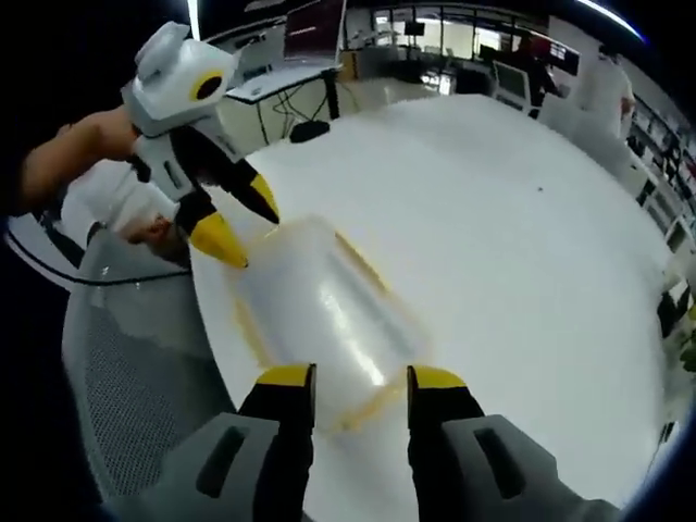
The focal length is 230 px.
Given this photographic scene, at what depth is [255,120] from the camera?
1.76 metres

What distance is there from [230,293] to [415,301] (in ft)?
0.74

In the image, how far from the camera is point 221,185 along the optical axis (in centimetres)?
17.7

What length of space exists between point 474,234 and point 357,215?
16.2 centimetres

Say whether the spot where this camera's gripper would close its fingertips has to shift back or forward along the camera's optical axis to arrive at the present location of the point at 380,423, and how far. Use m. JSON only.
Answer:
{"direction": "forward", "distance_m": 0.044}

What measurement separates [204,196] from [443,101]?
32.20 inches

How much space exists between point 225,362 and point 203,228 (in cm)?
16.3

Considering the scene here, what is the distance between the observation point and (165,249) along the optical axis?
503 mm

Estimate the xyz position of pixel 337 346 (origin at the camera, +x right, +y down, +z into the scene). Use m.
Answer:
(-0.019, 0.081, 0.217)

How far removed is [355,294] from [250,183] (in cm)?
15.4

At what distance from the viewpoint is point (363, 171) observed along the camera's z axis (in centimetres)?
37.1

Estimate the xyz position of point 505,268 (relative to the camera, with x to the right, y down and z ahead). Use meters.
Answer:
(0.185, 0.005, 0.245)

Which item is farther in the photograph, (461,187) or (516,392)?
(461,187)

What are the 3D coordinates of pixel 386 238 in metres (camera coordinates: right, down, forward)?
(0.037, -0.032, 0.285)

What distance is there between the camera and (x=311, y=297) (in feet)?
0.82

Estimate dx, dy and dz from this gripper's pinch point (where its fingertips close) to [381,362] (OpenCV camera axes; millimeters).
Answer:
(12, 38, 76)

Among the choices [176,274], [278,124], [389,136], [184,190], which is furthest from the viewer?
[278,124]

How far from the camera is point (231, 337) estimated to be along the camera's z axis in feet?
0.75

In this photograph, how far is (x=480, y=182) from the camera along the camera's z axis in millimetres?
339

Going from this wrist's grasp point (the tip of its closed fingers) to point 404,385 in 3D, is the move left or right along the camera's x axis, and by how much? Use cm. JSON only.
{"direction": "right", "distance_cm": 3.2}

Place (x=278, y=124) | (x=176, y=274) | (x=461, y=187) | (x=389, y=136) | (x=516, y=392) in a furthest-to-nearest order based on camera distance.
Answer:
1. (x=278, y=124)
2. (x=389, y=136)
3. (x=461, y=187)
4. (x=176, y=274)
5. (x=516, y=392)

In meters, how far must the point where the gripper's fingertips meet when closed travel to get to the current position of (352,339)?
0.10

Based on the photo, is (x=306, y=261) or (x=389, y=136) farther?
(x=389, y=136)

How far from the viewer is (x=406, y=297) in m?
0.24

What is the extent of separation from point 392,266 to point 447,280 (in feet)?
0.21

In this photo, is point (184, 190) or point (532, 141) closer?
point (184, 190)

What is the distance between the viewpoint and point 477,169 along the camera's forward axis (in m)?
0.36
